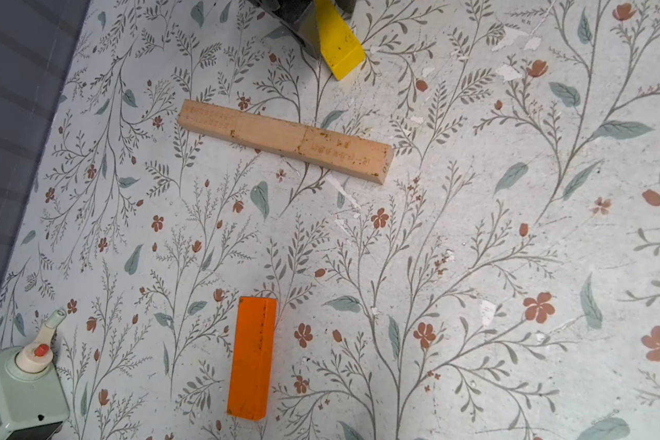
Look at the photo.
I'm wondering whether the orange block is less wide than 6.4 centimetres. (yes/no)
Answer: yes
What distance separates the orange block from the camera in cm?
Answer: roughly 27.4 centimetres
